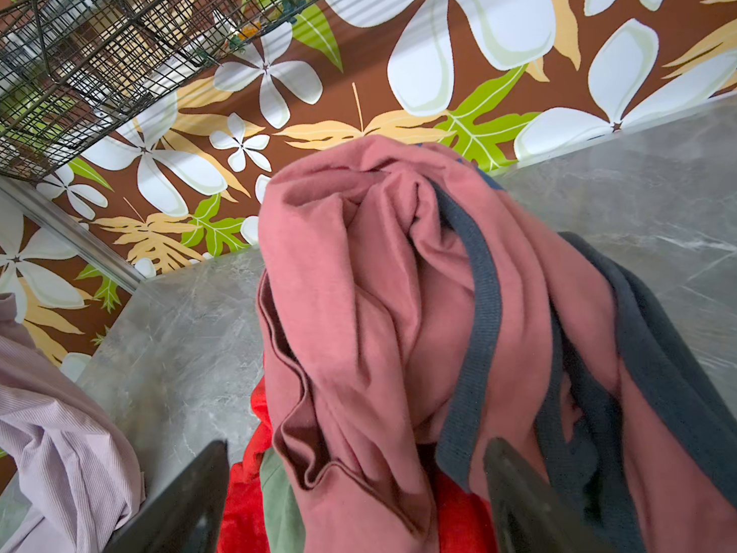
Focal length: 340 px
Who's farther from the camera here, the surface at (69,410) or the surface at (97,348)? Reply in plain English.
The surface at (97,348) is more distant.

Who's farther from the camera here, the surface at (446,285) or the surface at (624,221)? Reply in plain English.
The surface at (624,221) is more distant.

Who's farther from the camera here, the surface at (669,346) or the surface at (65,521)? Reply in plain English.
The surface at (65,521) is more distant.

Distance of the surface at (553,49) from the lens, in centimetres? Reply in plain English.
Somewhere near 38.4 cm.

